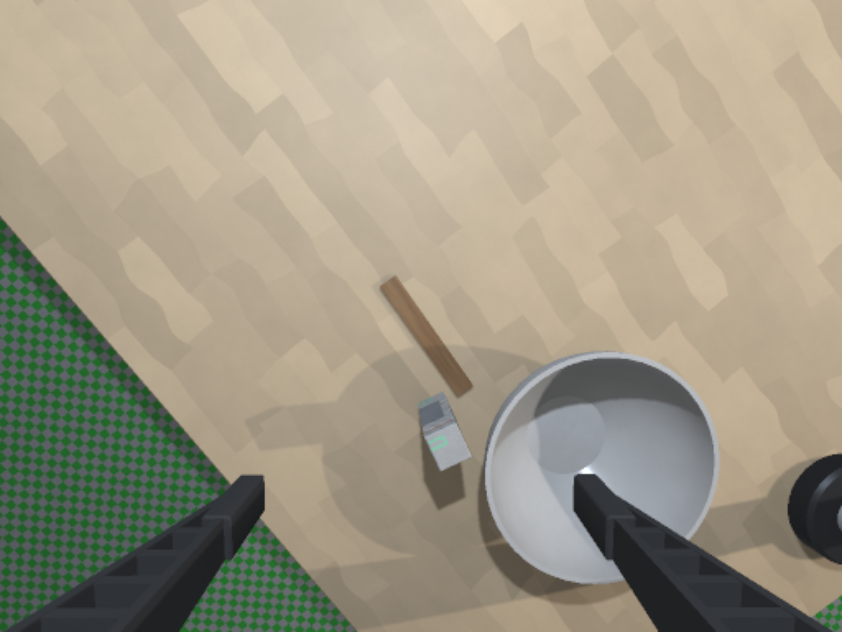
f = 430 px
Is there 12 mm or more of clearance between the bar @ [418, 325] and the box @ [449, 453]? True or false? False
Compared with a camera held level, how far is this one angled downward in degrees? 84
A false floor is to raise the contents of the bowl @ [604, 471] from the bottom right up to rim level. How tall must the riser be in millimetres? 64
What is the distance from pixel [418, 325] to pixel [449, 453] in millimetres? 103
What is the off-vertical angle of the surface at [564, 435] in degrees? 90
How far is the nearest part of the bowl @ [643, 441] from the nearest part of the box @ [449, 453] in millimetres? 11
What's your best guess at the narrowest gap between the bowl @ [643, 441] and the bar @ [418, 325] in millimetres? 33
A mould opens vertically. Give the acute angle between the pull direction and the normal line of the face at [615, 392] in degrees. 43
